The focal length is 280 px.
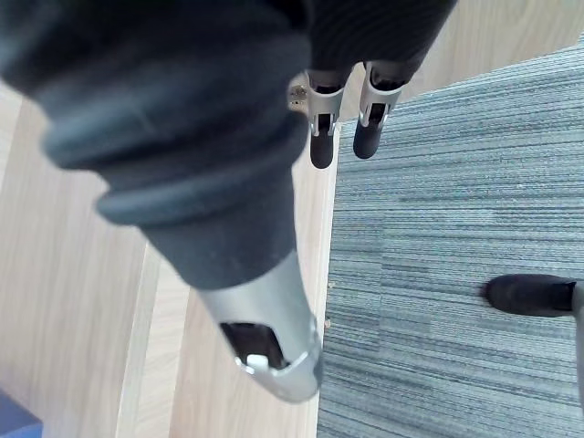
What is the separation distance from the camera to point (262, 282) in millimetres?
55

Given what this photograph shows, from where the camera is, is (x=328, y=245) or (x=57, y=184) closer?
(x=57, y=184)

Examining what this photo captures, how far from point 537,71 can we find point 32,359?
87.5cm

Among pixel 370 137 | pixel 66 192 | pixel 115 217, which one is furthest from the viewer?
pixel 66 192

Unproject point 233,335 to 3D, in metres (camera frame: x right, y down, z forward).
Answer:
(-0.011, 0.023, 0.061)

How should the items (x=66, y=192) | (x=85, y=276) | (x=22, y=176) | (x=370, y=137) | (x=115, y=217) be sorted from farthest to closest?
(x=22, y=176) > (x=66, y=192) > (x=85, y=276) > (x=370, y=137) > (x=115, y=217)

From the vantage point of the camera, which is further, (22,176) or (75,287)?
(22,176)

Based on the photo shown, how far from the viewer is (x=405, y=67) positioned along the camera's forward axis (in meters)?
0.111

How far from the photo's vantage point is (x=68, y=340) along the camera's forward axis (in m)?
0.252

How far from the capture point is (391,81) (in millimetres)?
121

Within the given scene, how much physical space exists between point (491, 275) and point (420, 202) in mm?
181

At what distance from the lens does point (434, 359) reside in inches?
20.07

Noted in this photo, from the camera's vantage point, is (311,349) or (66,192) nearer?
(311,349)

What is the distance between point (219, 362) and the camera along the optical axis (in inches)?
24.59

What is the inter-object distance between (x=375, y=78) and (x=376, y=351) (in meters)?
0.558

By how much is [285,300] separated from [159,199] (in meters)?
0.033

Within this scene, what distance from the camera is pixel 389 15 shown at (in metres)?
0.053

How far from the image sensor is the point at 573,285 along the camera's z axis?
404 mm

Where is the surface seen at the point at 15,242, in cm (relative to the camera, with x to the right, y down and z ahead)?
(-33.1, 1.5, 33.8)

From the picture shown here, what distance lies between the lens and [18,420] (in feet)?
0.824

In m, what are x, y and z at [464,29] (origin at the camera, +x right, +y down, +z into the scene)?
(0.270, -0.301, 0.409)

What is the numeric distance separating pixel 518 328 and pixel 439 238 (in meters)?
0.191

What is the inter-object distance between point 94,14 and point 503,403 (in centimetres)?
65.6
